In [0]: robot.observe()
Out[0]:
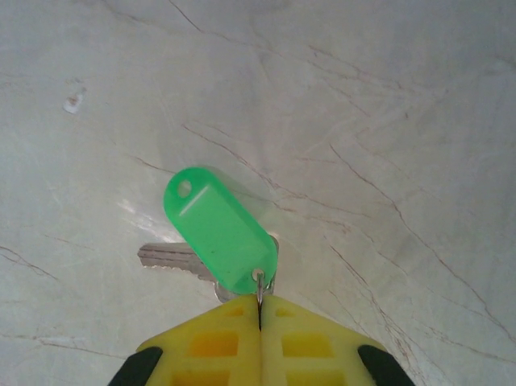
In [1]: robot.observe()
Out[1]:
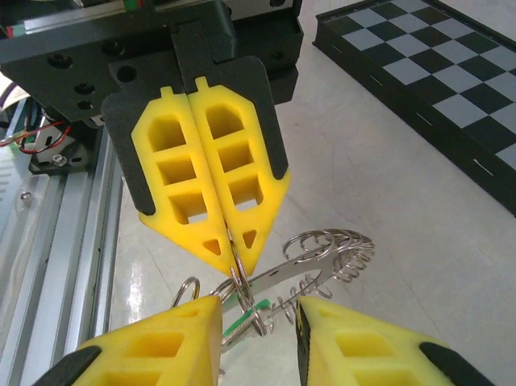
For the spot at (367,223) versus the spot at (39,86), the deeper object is the spot at (367,223).
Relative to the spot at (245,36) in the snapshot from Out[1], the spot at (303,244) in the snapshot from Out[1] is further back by 7 in.
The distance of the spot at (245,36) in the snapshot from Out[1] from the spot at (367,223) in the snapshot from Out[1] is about 9 in.
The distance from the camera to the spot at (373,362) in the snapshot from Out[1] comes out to 2 in.
